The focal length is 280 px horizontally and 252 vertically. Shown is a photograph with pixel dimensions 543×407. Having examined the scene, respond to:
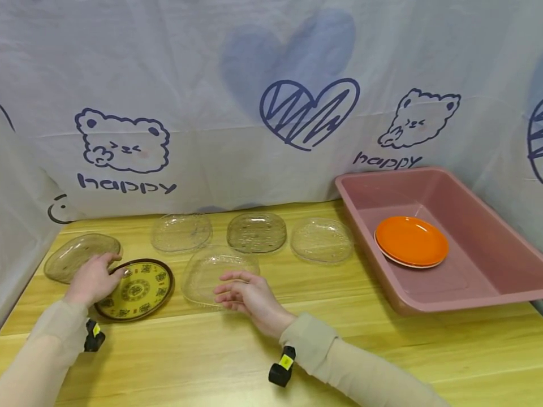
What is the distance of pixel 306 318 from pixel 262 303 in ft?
0.231

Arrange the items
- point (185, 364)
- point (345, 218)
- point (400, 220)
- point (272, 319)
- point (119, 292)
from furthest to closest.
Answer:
point (345, 218)
point (400, 220)
point (119, 292)
point (185, 364)
point (272, 319)

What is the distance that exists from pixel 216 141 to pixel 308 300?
398mm

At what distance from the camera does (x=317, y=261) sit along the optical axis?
63.8cm

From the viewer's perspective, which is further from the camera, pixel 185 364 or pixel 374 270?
pixel 374 270

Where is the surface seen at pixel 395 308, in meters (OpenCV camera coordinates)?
(0.241, 0.227, 0.556)

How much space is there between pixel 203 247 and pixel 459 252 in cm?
59.0

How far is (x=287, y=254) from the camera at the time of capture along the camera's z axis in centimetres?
65.2

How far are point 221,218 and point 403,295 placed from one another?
456mm

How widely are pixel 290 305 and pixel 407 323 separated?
220 millimetres

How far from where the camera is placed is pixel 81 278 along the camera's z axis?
47.1cm

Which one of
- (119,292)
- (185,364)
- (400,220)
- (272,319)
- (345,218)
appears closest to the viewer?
(272,319)

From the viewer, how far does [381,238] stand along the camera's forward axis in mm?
657

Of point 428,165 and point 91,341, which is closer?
point 91,341

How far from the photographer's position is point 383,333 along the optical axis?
52.0cm

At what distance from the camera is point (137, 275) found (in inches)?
23.75

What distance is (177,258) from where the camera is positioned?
2.081ft

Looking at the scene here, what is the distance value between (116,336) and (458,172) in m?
0.864

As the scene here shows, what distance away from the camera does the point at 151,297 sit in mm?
565

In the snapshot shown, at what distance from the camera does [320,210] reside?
770 millimetres

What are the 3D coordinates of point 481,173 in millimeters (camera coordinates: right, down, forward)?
(492, -79, 679)

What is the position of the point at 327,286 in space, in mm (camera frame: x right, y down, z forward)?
(116, 191, 592)

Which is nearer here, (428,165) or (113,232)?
(113,232)
